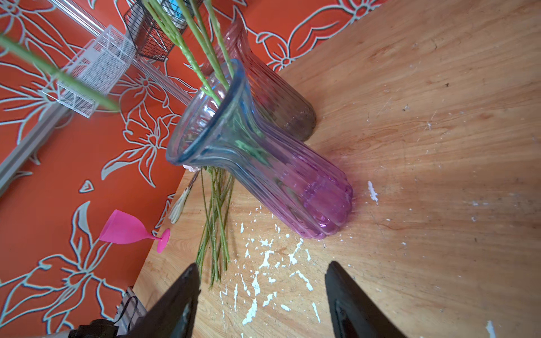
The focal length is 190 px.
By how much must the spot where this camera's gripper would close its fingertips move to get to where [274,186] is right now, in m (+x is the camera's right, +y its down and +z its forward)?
(0.011, -0.029, 0.097)

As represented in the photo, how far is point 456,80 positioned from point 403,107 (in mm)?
60

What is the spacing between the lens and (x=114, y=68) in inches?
24.96

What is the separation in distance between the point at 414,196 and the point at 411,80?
17.3 centimetres

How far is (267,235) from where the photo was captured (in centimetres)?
33.9

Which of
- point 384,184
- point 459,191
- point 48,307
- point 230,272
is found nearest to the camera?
point 459,191

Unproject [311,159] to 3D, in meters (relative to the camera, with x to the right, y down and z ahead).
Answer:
(0.053, -0.004, 0.213)

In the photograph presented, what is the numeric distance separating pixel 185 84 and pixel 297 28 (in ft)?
1.796

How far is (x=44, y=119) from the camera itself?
1.875 ft

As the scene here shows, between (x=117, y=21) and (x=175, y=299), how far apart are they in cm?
90.7

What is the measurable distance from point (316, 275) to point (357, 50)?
0.414 m

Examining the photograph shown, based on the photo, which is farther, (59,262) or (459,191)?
(59,262)

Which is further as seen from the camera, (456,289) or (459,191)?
(459,191)

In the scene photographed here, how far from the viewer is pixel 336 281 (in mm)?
83

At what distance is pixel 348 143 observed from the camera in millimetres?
310

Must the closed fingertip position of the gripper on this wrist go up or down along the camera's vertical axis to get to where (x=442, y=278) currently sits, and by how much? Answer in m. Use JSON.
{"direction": "down", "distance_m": 0.048}

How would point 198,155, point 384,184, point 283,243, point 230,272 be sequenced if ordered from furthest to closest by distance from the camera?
point 230,272
point 283,243
point 384,184
point 198,155

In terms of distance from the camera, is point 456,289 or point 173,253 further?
point 173,253

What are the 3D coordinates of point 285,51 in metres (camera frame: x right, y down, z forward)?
(0.066, -0.329, 0.593)

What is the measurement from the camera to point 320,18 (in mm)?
493

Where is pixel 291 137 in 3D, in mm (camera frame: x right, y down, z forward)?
(29, -26, 205)

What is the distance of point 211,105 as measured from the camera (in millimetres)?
199

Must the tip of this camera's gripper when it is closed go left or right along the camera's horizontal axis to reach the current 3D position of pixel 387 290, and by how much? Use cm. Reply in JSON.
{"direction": "right", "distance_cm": 12.9}

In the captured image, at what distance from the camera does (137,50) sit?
2.262ft

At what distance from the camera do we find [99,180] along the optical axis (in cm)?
65.5

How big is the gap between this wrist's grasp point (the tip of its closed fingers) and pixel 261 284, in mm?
245

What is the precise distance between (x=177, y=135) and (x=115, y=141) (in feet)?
2.277
